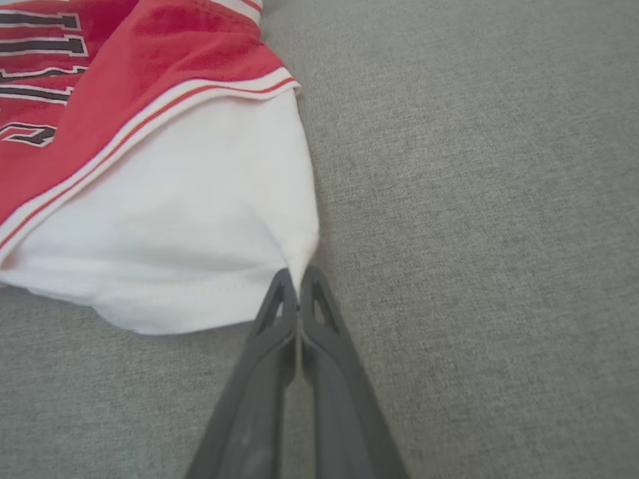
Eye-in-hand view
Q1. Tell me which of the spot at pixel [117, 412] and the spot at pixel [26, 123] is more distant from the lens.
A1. the spot at pixel [26, 123]

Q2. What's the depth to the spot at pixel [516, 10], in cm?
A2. 20.5 centimetres

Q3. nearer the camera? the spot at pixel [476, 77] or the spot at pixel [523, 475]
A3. the spot at pixel [523, 475]

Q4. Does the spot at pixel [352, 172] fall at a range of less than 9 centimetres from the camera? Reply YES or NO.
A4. NO

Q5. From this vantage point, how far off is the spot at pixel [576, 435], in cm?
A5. 9.2 centimetres

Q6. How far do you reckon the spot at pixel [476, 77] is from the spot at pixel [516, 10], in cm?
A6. 7.0 centimetres

